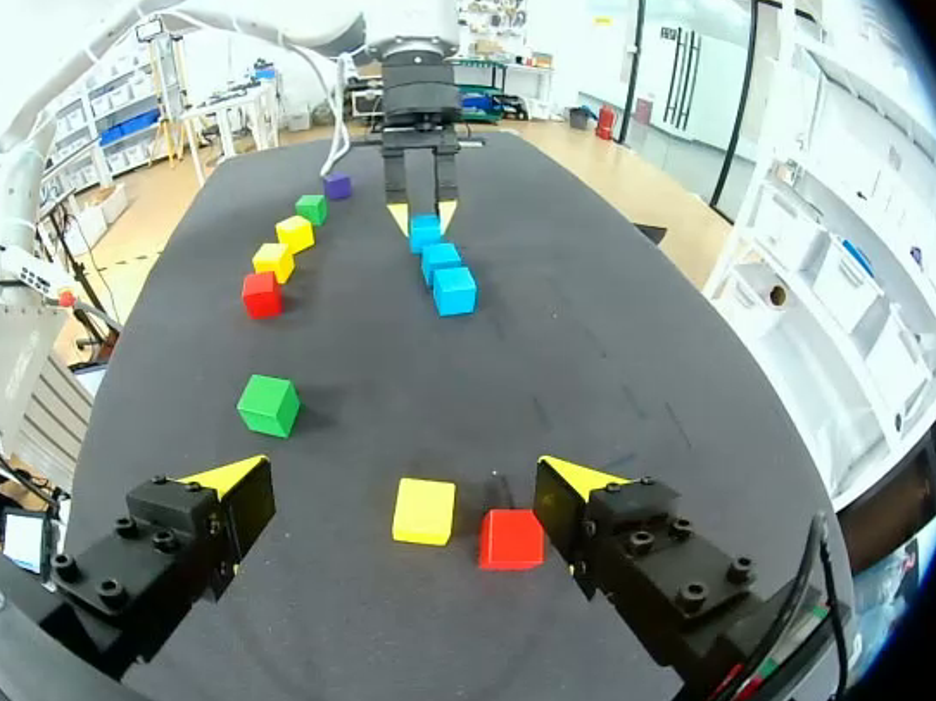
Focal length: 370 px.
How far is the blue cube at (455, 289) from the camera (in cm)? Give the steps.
Actual size ≈ 4.0 cm
Opposite edges: (455, 268), (455, 315)
Apparent size = 315 - 268 = 47 px
Distance from the camera = focal length * actual size / apparent size = 370 * 4.0 / 47 = 31.5 cm
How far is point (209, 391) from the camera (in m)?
0.258
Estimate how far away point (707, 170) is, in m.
2.531
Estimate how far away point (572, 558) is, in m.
0.075
